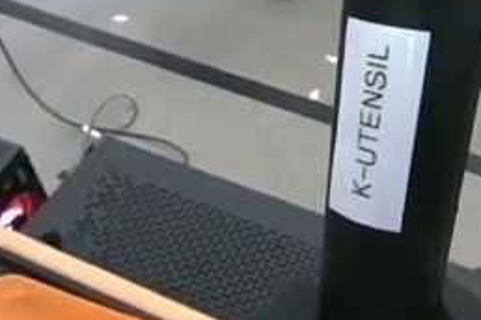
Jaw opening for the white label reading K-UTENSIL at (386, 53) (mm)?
Approx. 11 millimeters.
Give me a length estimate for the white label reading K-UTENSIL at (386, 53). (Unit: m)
Approx. 0.027 meters.
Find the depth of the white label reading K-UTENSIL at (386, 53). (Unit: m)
Approx. 0.077 meters.
